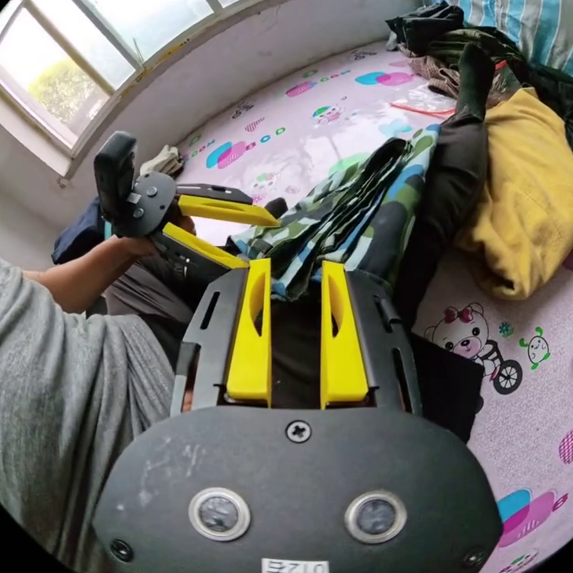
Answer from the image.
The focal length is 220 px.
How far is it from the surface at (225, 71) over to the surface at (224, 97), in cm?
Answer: ~18.4 cm
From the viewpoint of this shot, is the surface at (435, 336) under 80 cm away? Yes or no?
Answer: Yes
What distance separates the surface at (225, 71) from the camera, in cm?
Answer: ~93.2 cm
